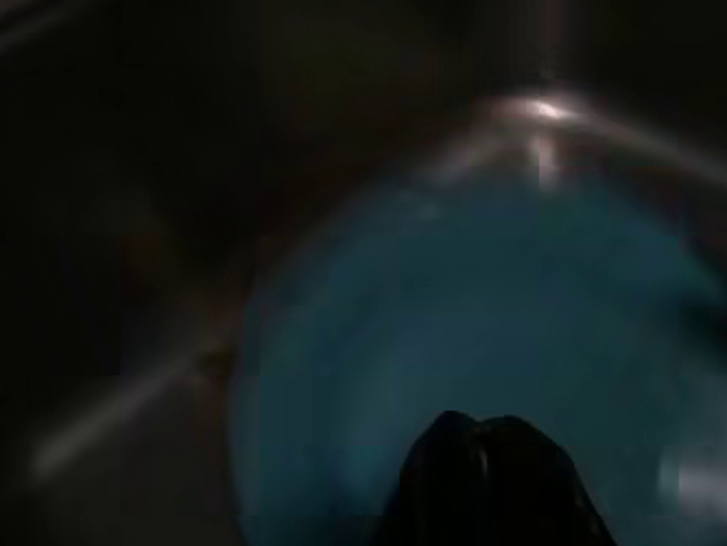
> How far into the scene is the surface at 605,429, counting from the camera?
Around 173 millimetres
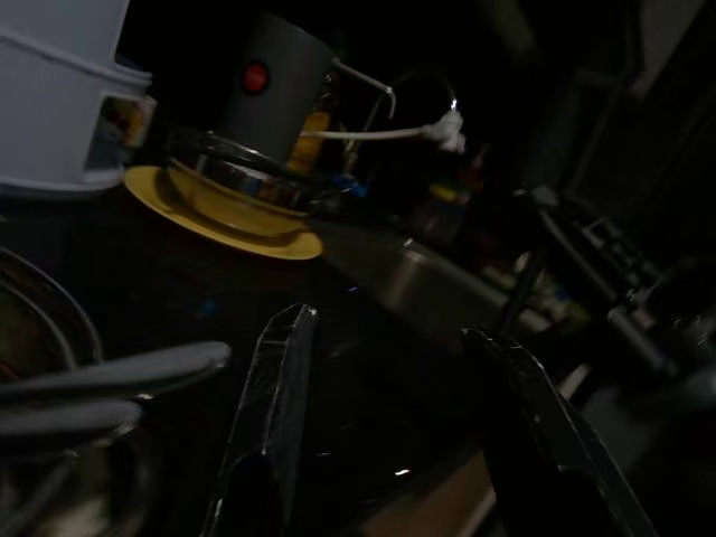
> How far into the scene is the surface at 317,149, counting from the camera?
Around 776 millimetres
